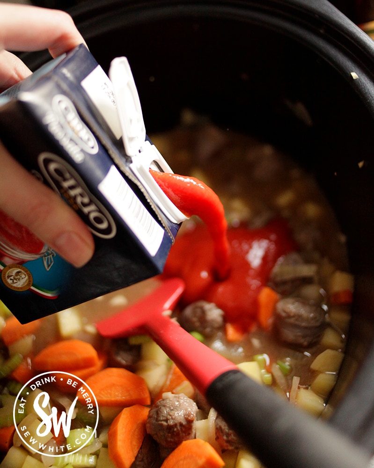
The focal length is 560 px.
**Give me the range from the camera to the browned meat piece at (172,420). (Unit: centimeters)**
approximately 26.5 cm

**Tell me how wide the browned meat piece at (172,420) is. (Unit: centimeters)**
approximately 2.6 cm

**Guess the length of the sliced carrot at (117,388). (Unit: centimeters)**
approximately 3.6 cm

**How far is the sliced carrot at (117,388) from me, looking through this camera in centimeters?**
approximately 28.8 cm

